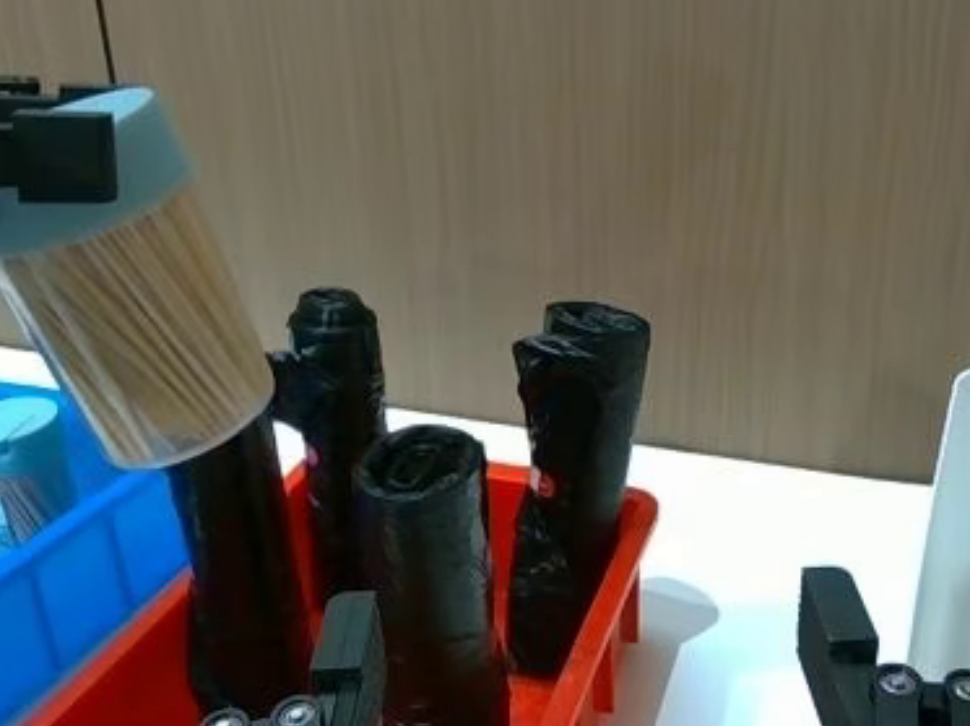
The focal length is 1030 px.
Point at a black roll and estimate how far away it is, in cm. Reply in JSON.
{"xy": [581, 368], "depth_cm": 41.9}
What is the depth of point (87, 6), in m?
0.676
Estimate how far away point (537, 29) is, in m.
0.589
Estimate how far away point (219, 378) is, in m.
0.250
